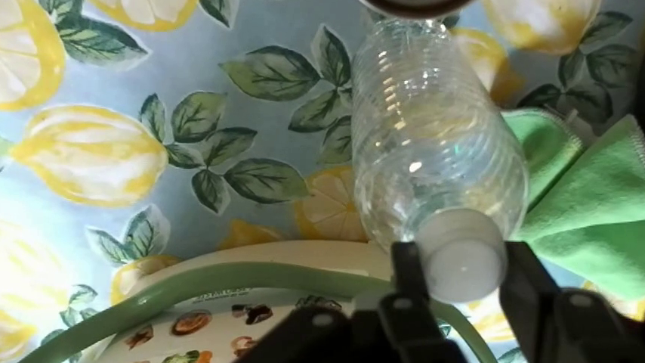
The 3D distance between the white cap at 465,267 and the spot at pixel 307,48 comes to 20 cm.
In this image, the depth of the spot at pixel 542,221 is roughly 33 cm.
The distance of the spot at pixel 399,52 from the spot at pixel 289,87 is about 10 cm.
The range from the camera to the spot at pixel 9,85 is 34 cm.
